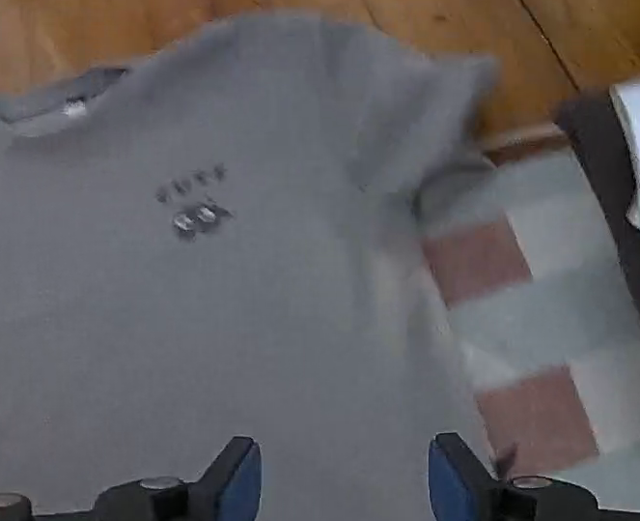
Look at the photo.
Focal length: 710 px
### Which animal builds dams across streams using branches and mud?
The beaver

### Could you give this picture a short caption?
Robot gripper over a grey shirt

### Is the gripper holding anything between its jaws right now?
No, nothing is gripped

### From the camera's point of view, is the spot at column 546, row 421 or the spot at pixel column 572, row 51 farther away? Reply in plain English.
The spot at pixel column 572, row 51 is deeper.

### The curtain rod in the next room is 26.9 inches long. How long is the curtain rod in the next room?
The curtain rod is 26.9 inches long.

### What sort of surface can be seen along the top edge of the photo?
It's a warm brown wooden surface with visible seams.

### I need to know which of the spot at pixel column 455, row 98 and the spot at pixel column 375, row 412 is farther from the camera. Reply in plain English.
The more distant is the spot at pixel column 455, row 98.

